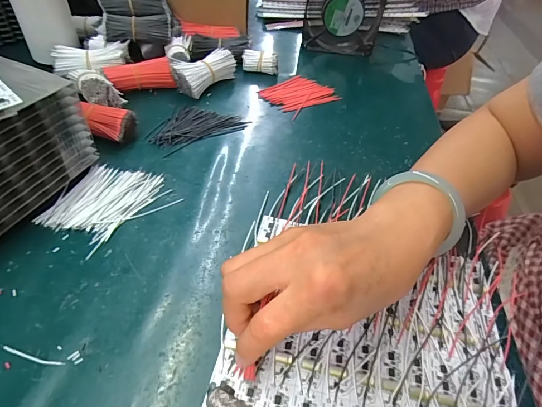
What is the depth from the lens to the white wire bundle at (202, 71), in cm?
47.6
